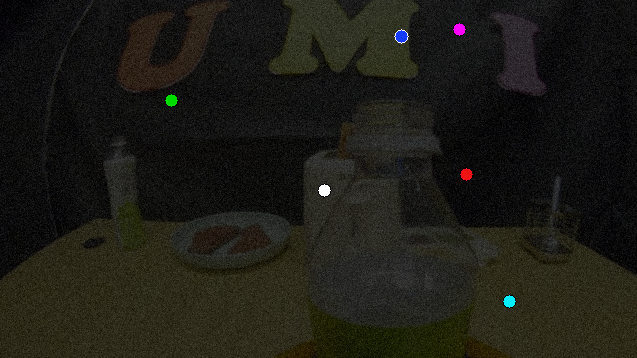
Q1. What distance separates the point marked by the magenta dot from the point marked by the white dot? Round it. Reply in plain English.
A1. The distance is about 0.62 m.

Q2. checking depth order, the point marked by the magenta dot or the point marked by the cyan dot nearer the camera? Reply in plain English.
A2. The point marked by the cyan dot is closer.

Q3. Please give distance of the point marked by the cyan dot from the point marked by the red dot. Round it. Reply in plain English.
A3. Roughly 0.42 m in a straight line.

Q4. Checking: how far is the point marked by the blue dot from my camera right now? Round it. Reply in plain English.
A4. The depth is 0.62 m.

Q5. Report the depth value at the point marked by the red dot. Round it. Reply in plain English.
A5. 0.64 m or so.

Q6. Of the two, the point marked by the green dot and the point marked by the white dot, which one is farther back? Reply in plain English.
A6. The point marked by the green dot is further.

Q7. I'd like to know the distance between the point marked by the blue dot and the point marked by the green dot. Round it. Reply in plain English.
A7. 0.57 m or so.

